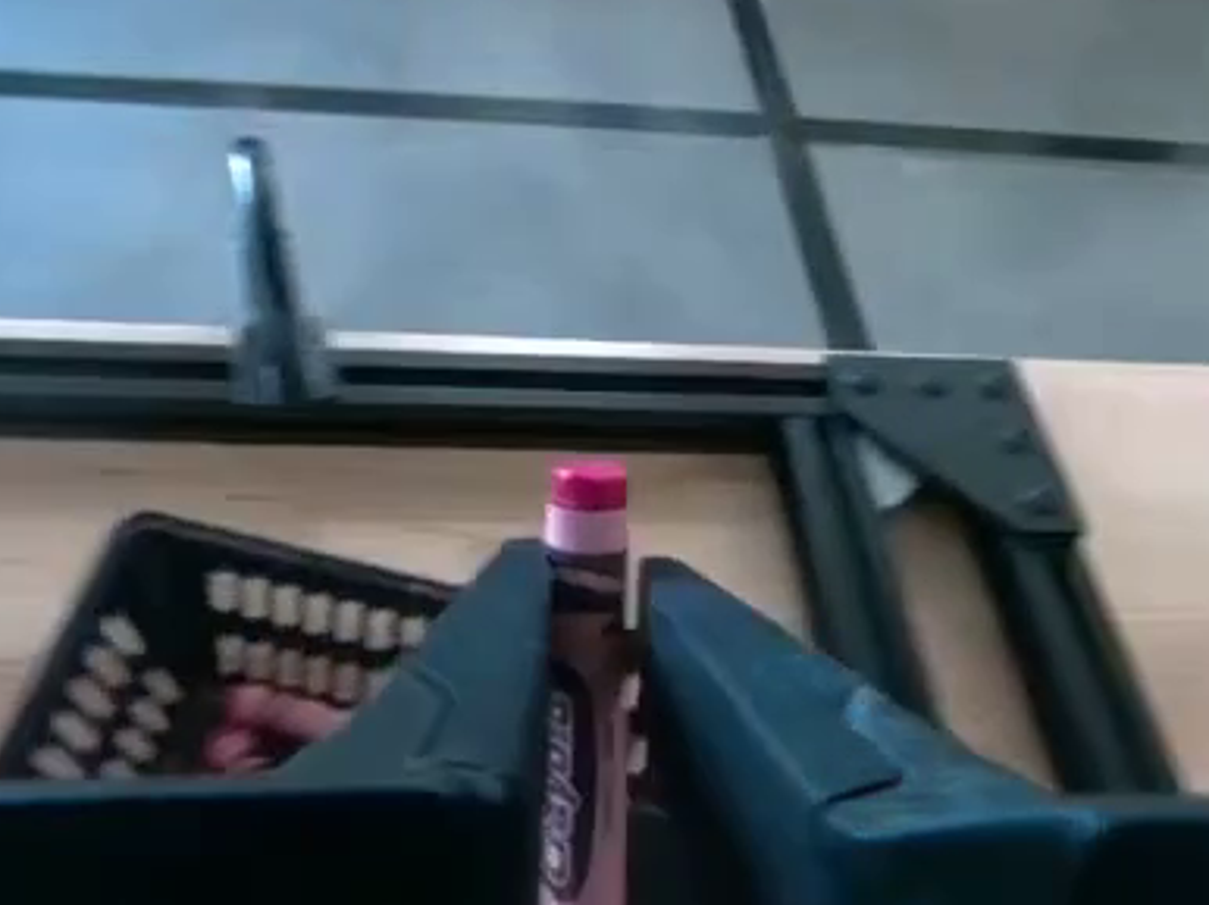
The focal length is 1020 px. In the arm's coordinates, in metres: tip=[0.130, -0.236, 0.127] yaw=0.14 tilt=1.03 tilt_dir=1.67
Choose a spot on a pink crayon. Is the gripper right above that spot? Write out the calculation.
Pink crayon: at (584, 621)
Where the gripper would land: (615, 588)
Offset right in the picture ~ -0.004 m
Offset up in the picture ~ -0.007 m
Picture right, in the arm's axes = (cos(yaw), sin(yaw)) = (cos(0.14), sin(0.14)) = (0.990, 0.140)
Picture up, in the arm's axes = (-sin(yaw), cos(yaw)) = (-0.140, 0.990)
Move = offset right * picture right + offset up * picture up = -0.004 * (0.990, 0.140) + (-0.007) * (-0.140, 0.990) = (-0.003, -0.007) m
New position = tip + move = (0.130, -0.236) + (-0.003, -0.007) = (0.127, -0.243) m
Length of the move = sqrt((-0.003)**2 + (-0.007)**2) = 0.008 m
Lined up (within 0.02 m)? 0.008 < 0.02, so yes
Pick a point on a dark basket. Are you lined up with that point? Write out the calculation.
Dark basket: at (202, 662)
Where the gripper would land: (615, 588)
Offset right in the picture ~ -0.075 m
Offset up in the picture ~ 0.047 m, after correcting for the viewing angle (in raw pixels, the point is below the landing spot)
Picture right, in the arm's axes = (cos(yaw), sin(yaw)) = (cos(0.14), sin(0.14)) = (0.990, 0.140)
Picture up, in the arm's axes = (-sin(yaw), cos(yaw)) = (-0.140, 0.990)
Move = offset right * picture right + offset up * picture up = -0.075 * (0.990, 0.140) + 0.047 * (-0.140, 0.990) = (-0.081, 0.036) m
New position = tip + move = (0.130, -0.236) + (-0.081, 0.036) = (0.049, -0.200) m
Length of the move = sqrt((-0.081)**2 + 0.036**2) = 0.089 m
Lined up (within 0.02 m)? 0.089 >= 0.02, so no
